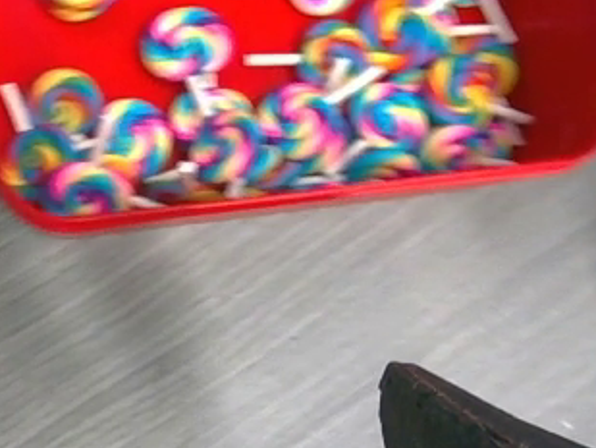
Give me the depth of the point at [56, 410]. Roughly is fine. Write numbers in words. two hundred forty-one millimetres
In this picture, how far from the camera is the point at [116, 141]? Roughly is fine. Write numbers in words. two hundred forty-one millimetres
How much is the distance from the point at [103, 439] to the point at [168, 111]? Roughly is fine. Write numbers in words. one hundred thirteen millimetres
